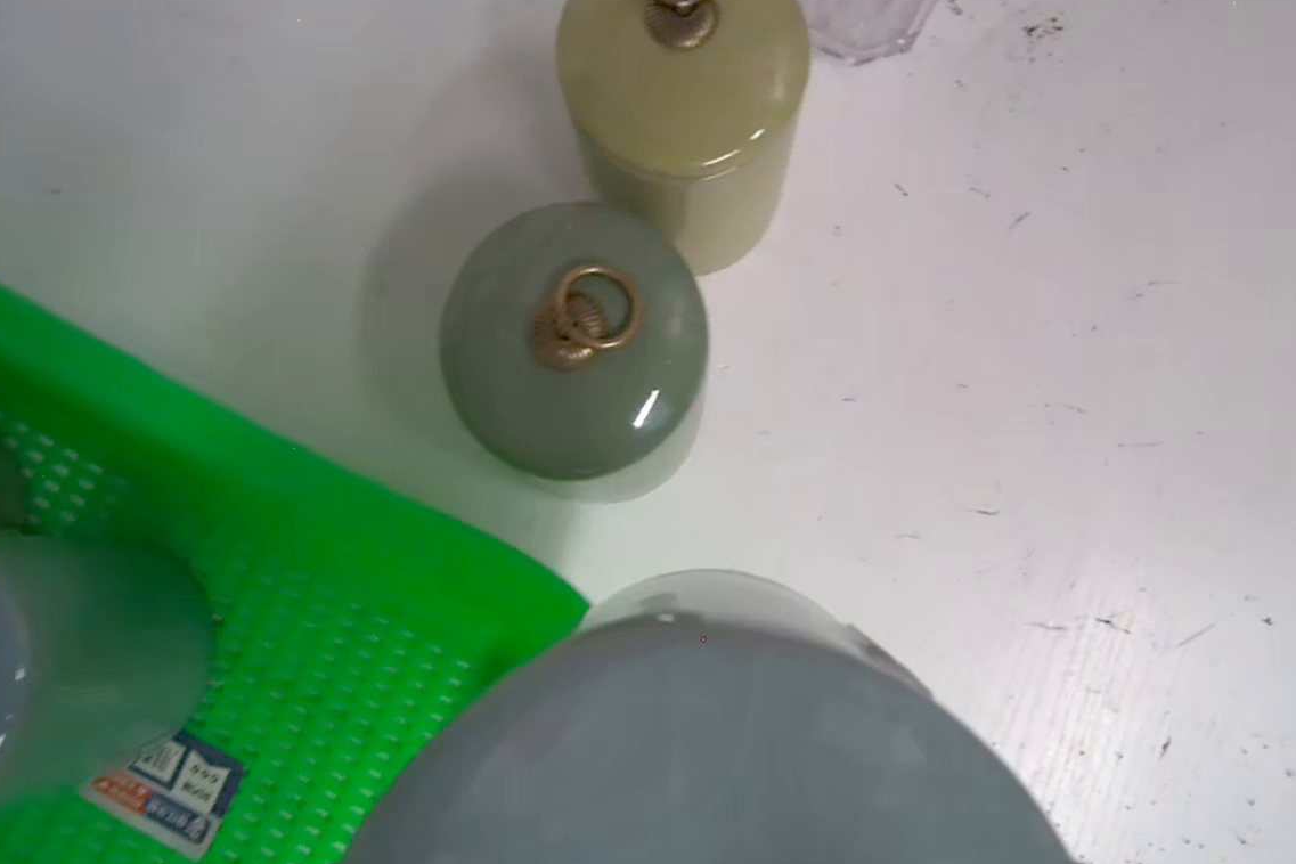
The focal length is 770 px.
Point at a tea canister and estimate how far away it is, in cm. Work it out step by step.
Position in the image: (683, 31)
Edges: (558, 68), (794, 124)
Apparent span = sqrt((794 - 558)^2 + (124 - 68)^2) = 243 px
Real span: about 7.3 cm
Depth = focal length * real span / apparent span = 770 * 7.3 / 243 = 23.1 cm
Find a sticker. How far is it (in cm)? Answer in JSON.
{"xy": [173, 791], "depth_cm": 28.3}
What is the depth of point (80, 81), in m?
0.328
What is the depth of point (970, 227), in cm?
32.0
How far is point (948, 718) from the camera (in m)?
0.073
